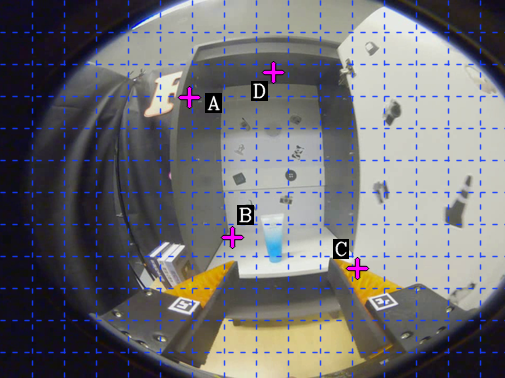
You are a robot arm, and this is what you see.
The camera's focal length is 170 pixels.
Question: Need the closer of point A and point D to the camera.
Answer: point A

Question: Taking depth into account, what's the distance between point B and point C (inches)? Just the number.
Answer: 18.8

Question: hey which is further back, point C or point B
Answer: point B

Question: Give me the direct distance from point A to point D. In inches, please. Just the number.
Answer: 12.0

